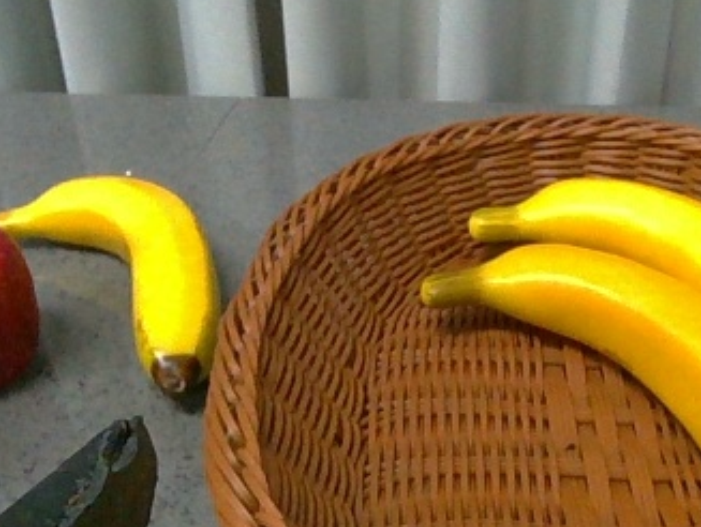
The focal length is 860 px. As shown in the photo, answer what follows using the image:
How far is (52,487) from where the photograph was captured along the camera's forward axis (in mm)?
85

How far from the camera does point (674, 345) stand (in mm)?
303

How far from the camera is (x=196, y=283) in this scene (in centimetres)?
36.6

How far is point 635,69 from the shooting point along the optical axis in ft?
2.016

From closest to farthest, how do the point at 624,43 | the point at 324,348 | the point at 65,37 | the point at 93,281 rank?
the point at 324,348, the point at 93,281, the point at 624,43, the point at 65,37

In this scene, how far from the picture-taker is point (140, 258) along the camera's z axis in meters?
0.388

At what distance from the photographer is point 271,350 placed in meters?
0.285

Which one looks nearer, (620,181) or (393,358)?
(393,358)

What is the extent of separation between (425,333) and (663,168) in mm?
145

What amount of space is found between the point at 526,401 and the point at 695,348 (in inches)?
2.64

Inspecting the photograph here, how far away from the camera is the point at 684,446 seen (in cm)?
30.1

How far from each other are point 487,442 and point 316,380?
0.066m

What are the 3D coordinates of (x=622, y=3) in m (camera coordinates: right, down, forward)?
(0.192, -0.184, 0.586)

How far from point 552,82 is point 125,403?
430 mm

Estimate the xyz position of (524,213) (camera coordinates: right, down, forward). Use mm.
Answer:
(82, -24, 396)

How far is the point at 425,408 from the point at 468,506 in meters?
0.051

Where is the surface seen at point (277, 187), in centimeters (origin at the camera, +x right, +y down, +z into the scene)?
(-4.3, -4.6, 51.4)

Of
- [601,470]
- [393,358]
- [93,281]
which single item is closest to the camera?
[601,470]

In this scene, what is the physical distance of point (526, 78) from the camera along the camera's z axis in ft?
2.126

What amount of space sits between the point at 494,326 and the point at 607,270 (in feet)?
0.184

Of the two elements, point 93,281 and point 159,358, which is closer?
point 159,358

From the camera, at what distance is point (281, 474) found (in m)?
0.250

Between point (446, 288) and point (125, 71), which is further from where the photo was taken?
point (125, 71)
